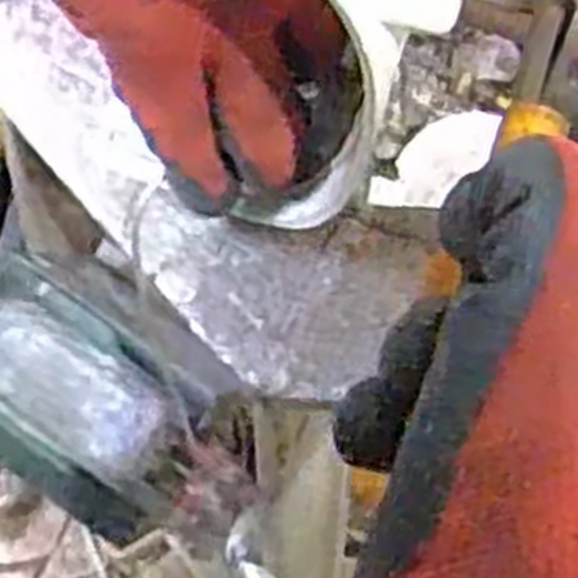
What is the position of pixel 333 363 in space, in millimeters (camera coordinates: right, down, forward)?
(15, 24, 392)

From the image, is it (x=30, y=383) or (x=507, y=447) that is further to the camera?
(x=30, y=383)

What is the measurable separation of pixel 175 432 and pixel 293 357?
0.094 metres

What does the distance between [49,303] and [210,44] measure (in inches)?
7.99

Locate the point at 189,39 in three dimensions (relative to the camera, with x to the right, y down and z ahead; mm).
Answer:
(-27, -68, 321)

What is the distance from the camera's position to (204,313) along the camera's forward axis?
1.321ft

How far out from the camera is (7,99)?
1.435 ft

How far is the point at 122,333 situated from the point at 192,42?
0.197 metres

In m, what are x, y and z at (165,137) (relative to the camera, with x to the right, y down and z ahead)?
(-0.037, -0.046, 0.356)

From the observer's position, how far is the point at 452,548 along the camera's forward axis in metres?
0.188

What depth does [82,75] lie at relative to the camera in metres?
0.436

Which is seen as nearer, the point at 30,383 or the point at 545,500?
the point at 545,500

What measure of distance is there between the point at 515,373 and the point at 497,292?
1.5 cm

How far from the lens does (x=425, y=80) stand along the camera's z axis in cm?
85.0

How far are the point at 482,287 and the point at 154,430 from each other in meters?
0.290

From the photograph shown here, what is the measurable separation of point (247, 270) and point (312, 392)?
0.156 feet

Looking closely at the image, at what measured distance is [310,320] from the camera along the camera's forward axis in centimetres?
39.6

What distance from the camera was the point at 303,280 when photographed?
401 mm

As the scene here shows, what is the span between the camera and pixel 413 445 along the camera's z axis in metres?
0.200

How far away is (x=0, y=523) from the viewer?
2.449 feet
